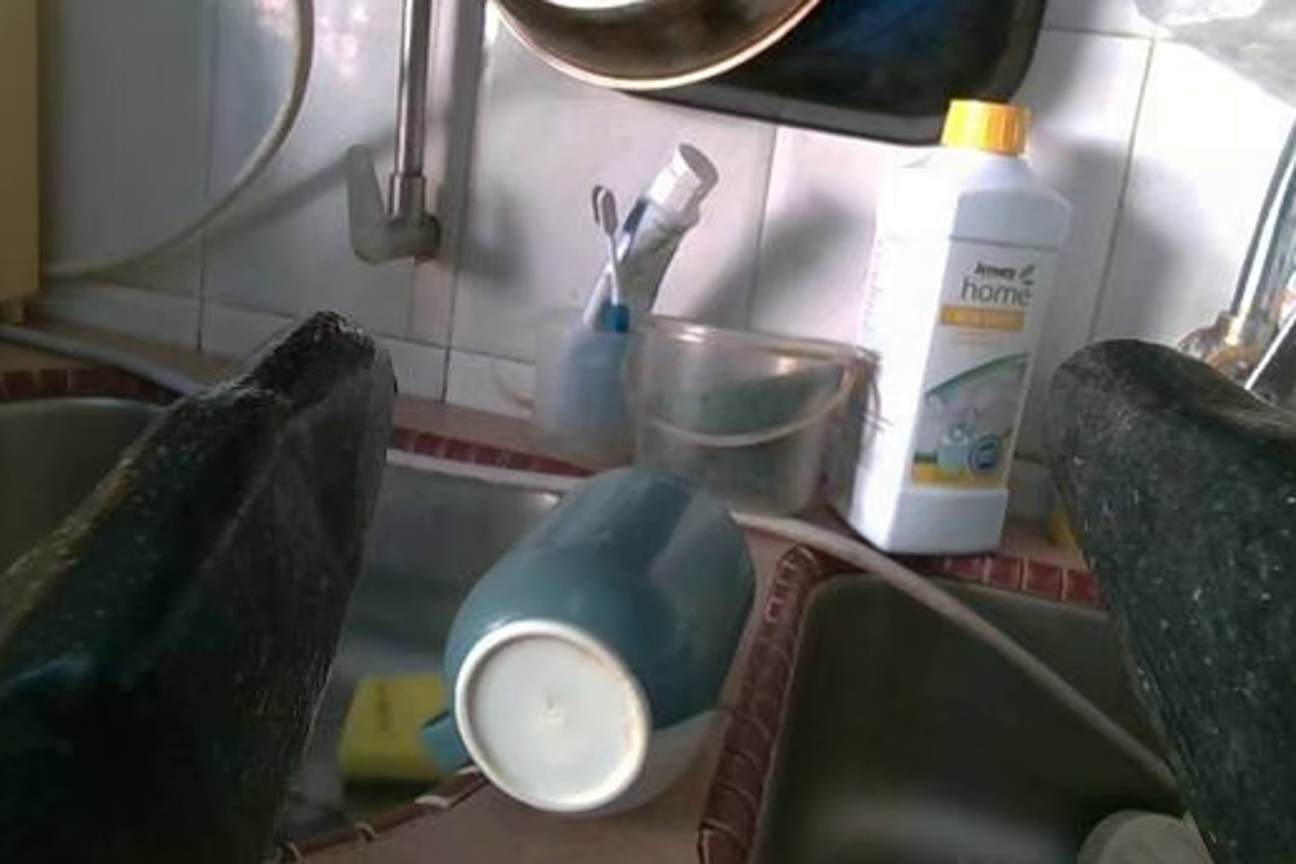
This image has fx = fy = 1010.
the blue mug len ... 11 centimeters
depth of the blue mug ... 26 centimeters
the blue mug width estimate ... 8 centimeters
